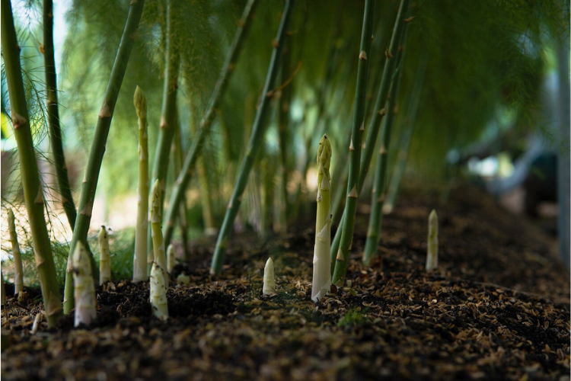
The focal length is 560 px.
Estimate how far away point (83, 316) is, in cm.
48.5
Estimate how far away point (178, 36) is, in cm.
61.5
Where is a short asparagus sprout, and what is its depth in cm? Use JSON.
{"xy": [322, 225], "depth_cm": 53.9}
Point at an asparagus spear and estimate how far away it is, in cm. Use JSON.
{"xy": [141, 191], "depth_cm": 61.0}
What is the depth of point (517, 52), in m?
0.645
